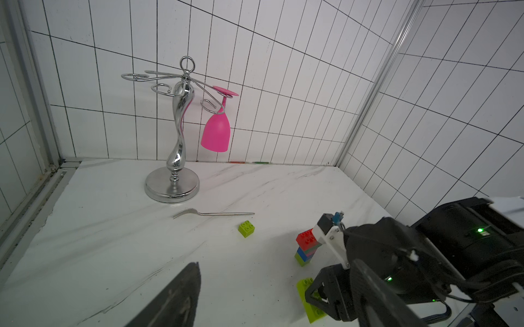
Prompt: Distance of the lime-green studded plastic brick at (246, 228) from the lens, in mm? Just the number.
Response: 484

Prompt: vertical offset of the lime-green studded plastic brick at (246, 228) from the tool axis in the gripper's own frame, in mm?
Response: 272 down

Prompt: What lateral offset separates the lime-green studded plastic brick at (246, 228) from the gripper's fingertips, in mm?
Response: 64 left

